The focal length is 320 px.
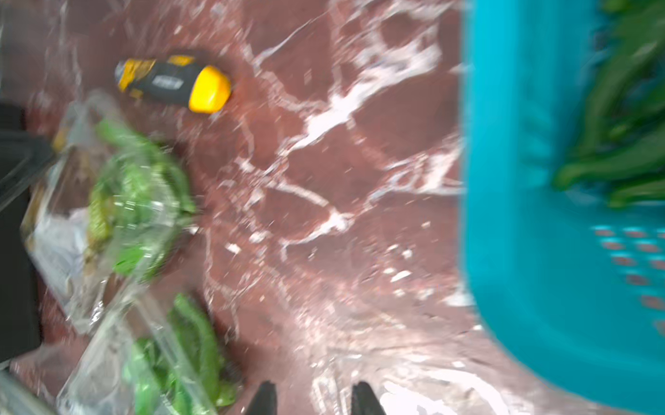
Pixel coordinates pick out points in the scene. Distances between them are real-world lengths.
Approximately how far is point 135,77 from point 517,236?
32.2 cm

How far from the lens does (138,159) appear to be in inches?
10.39

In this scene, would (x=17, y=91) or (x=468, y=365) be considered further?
(x=17, y=91)

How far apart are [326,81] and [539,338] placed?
0.188m

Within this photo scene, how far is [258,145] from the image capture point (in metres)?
0.255

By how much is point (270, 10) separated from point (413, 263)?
200 mm

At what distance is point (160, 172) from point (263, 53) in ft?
0.412

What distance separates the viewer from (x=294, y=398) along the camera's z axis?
25.7cm

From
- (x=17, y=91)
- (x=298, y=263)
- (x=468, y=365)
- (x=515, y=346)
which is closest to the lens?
(x=515, y=346)

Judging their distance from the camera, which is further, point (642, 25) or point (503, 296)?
point (642, 25)

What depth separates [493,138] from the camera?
0.093 meters

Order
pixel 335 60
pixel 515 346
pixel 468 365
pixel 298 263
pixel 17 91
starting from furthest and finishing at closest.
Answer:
1. pixel 17 91
2. pixel 298 263
3. pixel 335 60
4. pixel 468 365
5. pixel 515 346

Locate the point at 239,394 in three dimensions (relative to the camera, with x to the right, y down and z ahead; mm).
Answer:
(-84, 157, 282)

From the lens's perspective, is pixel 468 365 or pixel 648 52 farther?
pixel 468 365

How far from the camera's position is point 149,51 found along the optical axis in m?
0.301

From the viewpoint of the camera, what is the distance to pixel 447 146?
19.7 centimetres

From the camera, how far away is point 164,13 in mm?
289

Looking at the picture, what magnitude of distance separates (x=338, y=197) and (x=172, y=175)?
153mm

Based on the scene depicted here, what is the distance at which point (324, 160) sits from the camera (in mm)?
232

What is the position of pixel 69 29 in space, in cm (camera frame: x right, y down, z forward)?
(-30.5, -19.2, 35.8)

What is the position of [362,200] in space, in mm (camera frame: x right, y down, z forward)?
(20, -4, 221)

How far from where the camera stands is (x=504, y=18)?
9.0cm

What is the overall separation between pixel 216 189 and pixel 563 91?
0.244 metres
